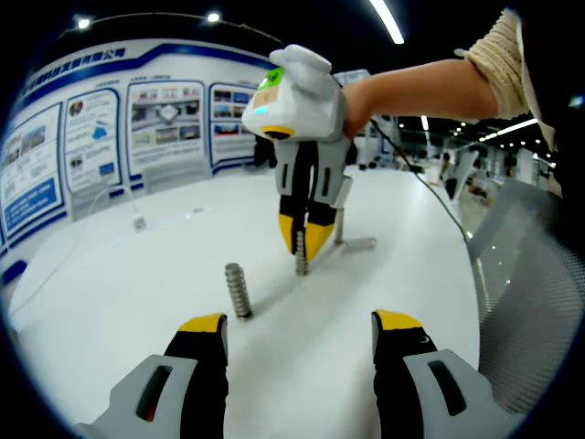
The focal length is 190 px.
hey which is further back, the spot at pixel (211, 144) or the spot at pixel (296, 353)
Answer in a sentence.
It would be the spot at pixel (211, 144).
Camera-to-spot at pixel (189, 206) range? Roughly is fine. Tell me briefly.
Looks like 0.52 m.
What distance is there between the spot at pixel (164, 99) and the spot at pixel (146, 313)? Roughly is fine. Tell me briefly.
About 2.20 m apart.
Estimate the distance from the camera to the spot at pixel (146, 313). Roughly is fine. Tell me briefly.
Approximately 0.15 m.
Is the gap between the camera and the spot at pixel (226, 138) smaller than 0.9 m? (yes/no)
no
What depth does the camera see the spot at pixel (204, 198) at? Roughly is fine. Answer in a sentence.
Its depth is about 0.60 m.
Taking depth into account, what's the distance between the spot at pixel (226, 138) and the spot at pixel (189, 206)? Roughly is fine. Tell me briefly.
About 1.96 m apart.
